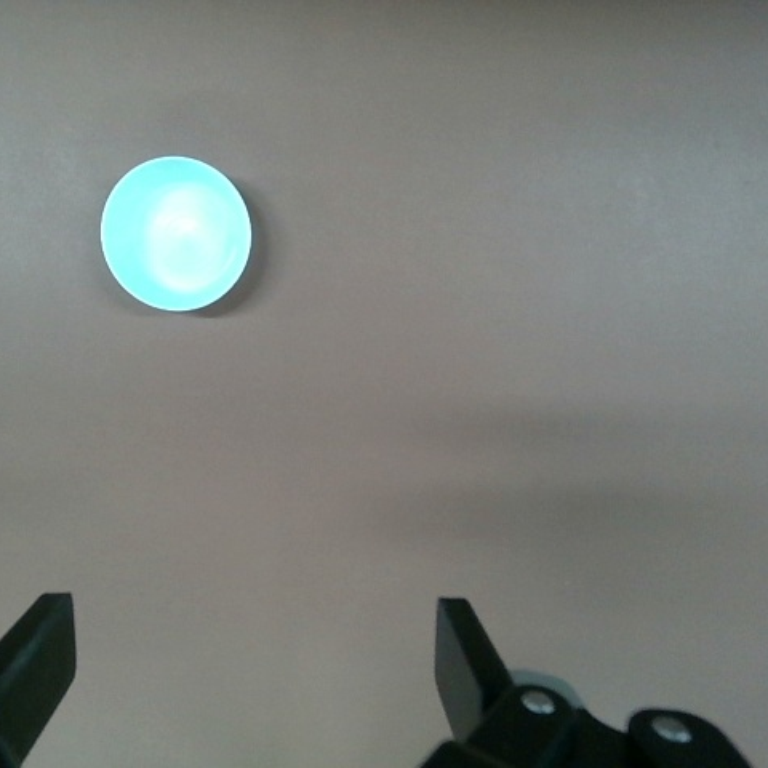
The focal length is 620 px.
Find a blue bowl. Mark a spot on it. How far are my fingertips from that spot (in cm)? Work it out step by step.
Where the fingertips would meet: at (260, 611), depth ≈ 16.4 cm
Blue bowl: at (178, 236), depth ≈ 52.6 cm
Forward = object depth - fingertip depth = 52.6 - 16.4 = 36.2 cm
Right of the fingertips ≈ -9.4 cm
Down from the fingertips ≈ -18.8 cm
Total distance = √(forward² + right² + down²) = √(36.2² + (-9.4)² + (-18.8)²) = 41.9 cm
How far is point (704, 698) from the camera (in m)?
0.596
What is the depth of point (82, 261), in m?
0.538
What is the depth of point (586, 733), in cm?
10.2
